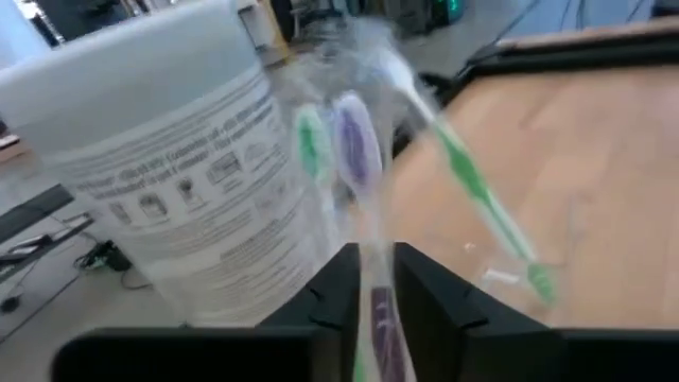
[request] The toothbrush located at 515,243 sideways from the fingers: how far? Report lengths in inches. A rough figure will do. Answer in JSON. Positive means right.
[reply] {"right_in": 5}
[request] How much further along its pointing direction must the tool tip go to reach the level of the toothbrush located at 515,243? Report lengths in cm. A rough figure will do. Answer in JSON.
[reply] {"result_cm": 13}
